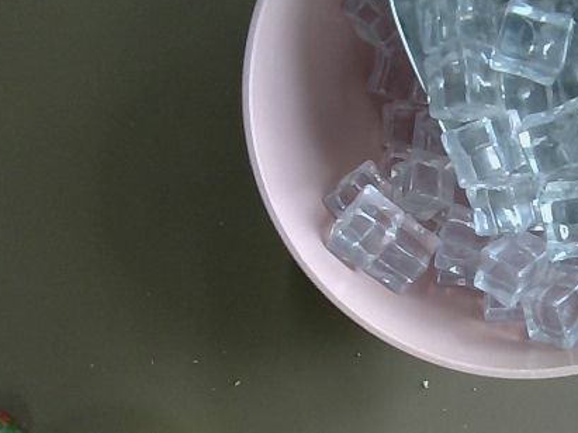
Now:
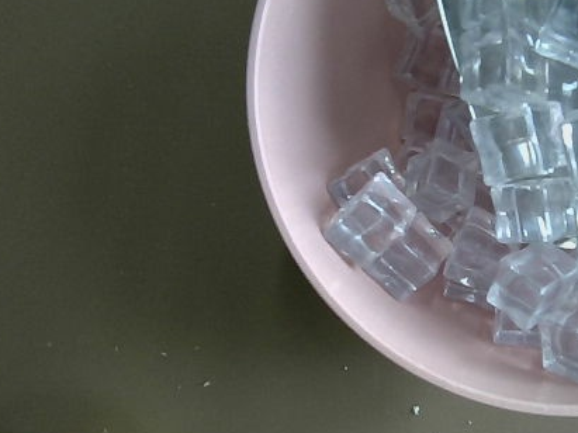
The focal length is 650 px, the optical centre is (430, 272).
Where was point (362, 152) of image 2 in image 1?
[349, 166]
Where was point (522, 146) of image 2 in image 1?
[488, 150]
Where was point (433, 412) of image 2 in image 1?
[441, 384]
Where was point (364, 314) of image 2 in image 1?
[370, 311]
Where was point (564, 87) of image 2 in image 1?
[519, 94]
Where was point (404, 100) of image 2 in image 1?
[381, 111]
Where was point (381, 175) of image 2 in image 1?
[369, 186]
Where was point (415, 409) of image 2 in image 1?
[425, 383]
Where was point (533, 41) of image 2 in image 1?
[487, 59]
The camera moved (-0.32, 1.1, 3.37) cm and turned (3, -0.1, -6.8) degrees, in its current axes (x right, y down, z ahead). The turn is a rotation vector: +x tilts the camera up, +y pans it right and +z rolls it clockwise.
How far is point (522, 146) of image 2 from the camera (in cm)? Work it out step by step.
Same point in image 1: (488, 150)
Lens distortion: small
With the camera's turn undone = (488, 150) rotated by (-3, 0.1, 6.8) degrees = (501, 193)
Disparity in y = 193 - 146 = 47 px
Pixels from centre = 193 - 272 = -79 px
Depth = (focal length * move down - pixels from centre * move ahead) / disparity = (650 * 1.1 - (-79) * 3.37) / 47 = (715 - (-266.23)) / 47 = 981.23 / 47 = 20.9 cm
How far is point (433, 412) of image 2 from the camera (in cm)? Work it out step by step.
Same point in image 1: (441, 384)
Lens distortion: small
With the camera's turn undone = (441, 384) rotated by (-3, 0.1, 6.8) degrees = (427, 420)
Disparity in y = 420 - 412 = 8 px, too small to triangulate
Depth ≈ 30.2 cm
